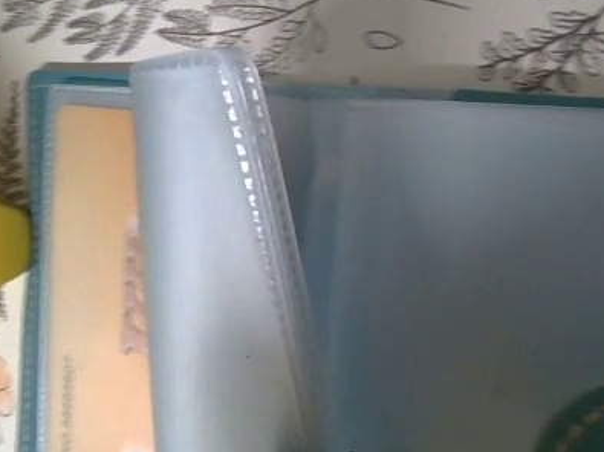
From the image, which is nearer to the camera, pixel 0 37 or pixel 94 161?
pixel 94 161

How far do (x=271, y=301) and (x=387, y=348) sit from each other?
28 millimetres

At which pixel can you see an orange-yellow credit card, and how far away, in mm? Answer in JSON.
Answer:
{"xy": [94, 289], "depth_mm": 131}

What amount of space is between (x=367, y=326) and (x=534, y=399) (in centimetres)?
3.0

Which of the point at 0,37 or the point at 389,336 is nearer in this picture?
the point at 389,336

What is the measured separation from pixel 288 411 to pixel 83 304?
0.215ft

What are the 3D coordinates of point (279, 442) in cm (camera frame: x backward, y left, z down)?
(-8.9, 0.3, 3.3)

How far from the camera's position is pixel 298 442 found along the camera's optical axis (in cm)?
8.8

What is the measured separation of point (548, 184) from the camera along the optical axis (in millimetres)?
88

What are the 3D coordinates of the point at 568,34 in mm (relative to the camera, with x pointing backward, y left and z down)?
(-92, -41, -29)

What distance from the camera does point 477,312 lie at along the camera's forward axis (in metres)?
0.094

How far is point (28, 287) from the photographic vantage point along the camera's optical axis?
146 millimetres

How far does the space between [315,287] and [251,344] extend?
0.023m

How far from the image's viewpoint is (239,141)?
0.083m

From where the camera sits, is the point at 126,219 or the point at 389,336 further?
the point at 126,219

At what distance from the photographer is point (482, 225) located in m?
0.093

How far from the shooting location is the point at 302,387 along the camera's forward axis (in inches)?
3.43

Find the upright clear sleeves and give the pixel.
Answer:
(219,258)

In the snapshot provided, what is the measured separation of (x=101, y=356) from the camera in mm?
132
